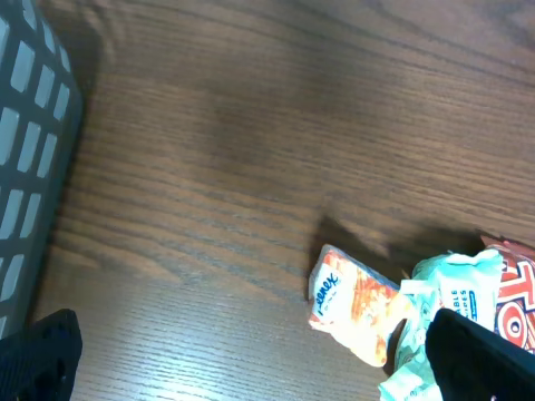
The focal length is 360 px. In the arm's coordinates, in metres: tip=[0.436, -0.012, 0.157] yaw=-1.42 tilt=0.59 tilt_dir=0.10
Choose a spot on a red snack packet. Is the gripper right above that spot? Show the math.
Red snack packet: pixel (521, 312)
Going straight down, the gripper lands at: (242, 279)
Gap right in the image ≈ 0.186 m
Gap up in the image ≈ -0.019 m
Image right, in the arm's axes = (cos(yaw), sin(yaw)) = (cos(-1.42), sin(-1.42)) = (0.150, -0.989)
Image up, in the arm's axes = (-sin(yaw), cos(yaw)) = (0.989, 0.150)
Move = gap right · image right + gap up · image up = 0.186 · (0.150, -0.989) + (-0.019) · (0.989, 0.150) = (0.009, -0.187) m
Target = tip + move = (0.436, -0.012) + (0.009, -0.187) = (0.445, -0.199) m
Distance to move = √(0.009² + (-0.187)²) = 0.187 m
Lined up (within 0.02 m)? 0.187 ≥ 0.02, so no
